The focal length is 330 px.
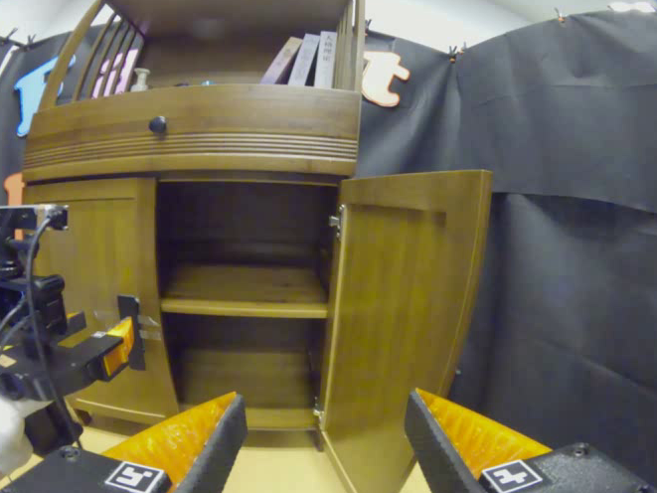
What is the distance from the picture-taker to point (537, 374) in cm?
66.4

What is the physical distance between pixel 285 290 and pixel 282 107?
0.352 meters

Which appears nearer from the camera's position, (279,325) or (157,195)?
(157,195)

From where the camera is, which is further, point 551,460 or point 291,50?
point 291,50

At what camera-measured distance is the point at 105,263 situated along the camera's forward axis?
0.405 m

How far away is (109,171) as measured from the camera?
373 mm

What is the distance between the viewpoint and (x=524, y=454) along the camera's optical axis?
2.72 inches

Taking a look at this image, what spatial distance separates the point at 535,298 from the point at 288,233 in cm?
70.7

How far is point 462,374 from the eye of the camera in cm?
101.8

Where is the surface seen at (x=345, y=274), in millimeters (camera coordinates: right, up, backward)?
(23, -44, -434)

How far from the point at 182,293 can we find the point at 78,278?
0.628ft

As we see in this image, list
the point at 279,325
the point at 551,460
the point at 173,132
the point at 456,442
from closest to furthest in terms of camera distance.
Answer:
the point at 551,460, the point at 456,442, the point at 173,132, the point at 279,325

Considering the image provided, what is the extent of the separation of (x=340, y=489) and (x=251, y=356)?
0.474 meters

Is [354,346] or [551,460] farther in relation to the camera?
[354,346]

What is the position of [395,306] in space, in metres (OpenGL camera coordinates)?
(0.065, -0.065, -0.297)

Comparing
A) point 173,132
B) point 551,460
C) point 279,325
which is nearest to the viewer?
point 551,460

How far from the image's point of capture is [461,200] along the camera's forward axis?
0.206 meters

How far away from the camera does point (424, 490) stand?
423 millimetres

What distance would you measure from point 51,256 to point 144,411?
0.379 m

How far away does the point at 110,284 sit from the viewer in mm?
412

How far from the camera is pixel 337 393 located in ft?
1.497

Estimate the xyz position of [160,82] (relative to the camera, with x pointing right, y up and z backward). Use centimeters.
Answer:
(-45.8, 53.2, -68.2)

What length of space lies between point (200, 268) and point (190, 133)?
1.262 ft
